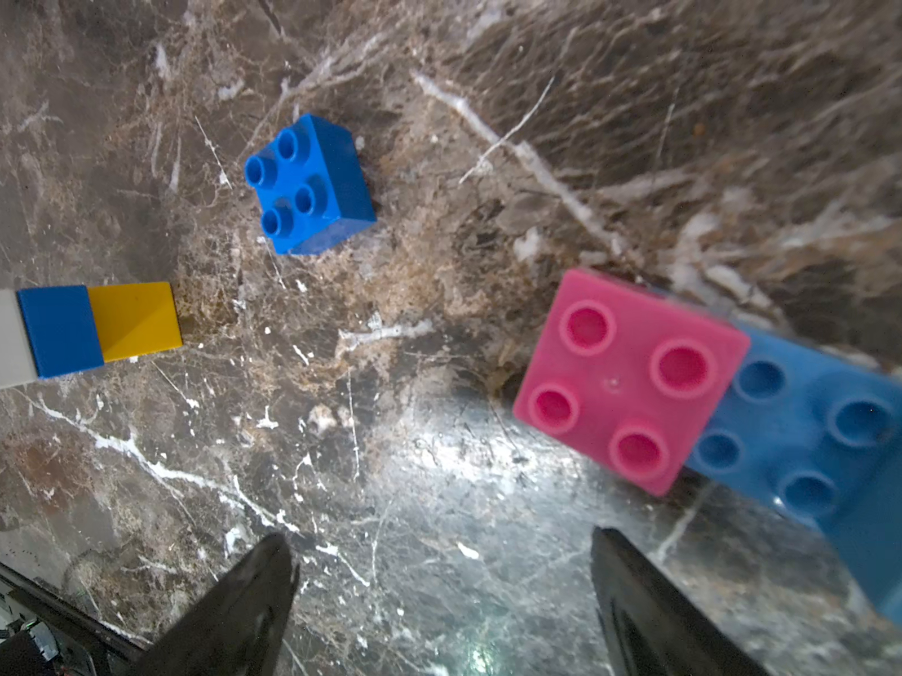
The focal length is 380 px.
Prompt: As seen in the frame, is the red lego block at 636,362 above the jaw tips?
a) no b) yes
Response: b) yes

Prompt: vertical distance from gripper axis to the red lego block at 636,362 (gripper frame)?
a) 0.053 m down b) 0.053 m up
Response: b) 0.053 m up

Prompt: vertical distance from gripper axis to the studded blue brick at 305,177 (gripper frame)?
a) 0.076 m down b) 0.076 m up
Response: b) 0.076 m up

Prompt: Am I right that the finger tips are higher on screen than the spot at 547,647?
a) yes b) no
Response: a) yes

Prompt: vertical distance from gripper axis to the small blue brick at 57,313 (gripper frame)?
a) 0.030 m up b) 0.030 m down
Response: a) 0.030 m up

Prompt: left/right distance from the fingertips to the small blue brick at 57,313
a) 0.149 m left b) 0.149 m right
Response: a) 0.149 m left

